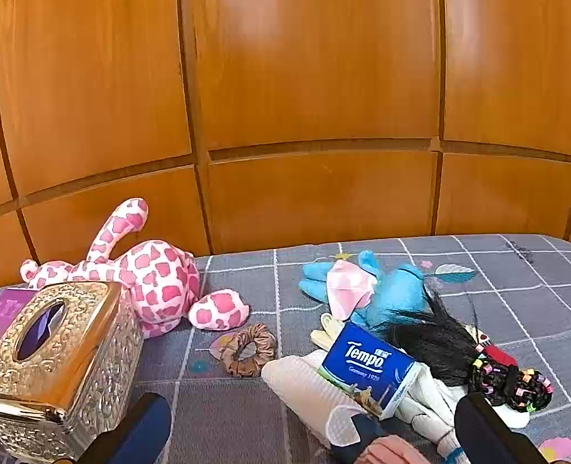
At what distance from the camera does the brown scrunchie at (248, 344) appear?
36.4 centimeters

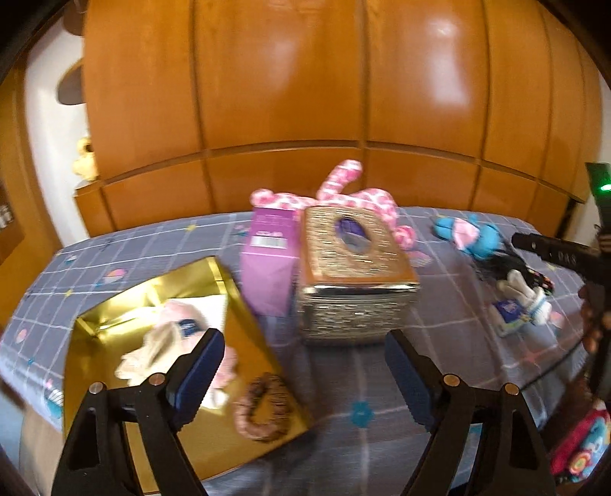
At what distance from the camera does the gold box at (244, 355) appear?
25.5 centimeters

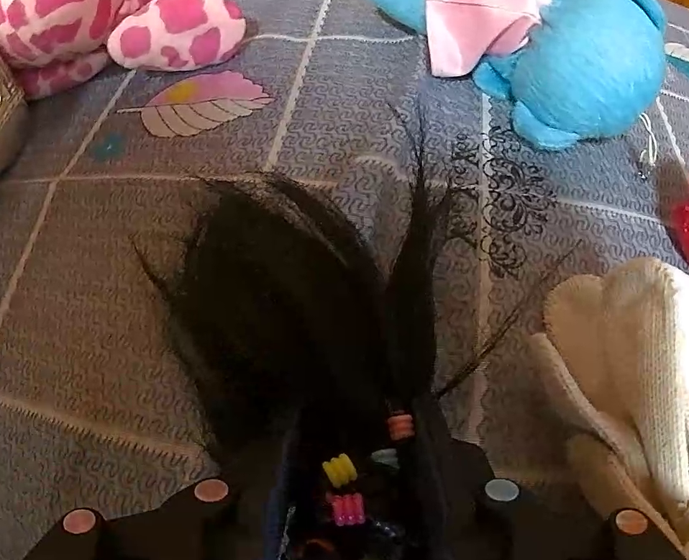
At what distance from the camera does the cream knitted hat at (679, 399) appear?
7.7 centimeters

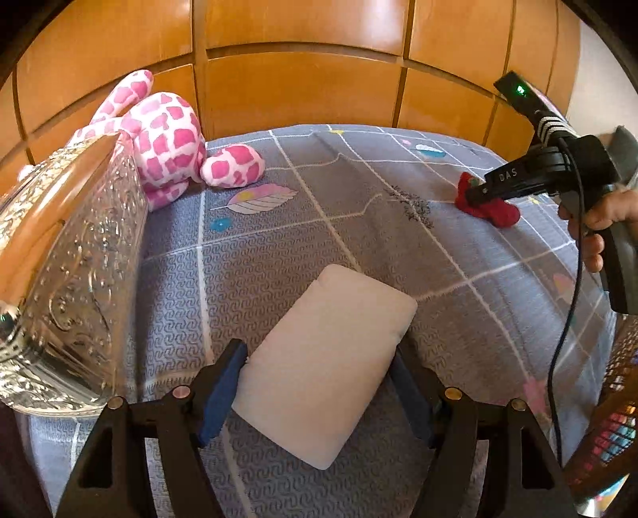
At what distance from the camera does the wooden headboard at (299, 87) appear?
33.9 centimeters

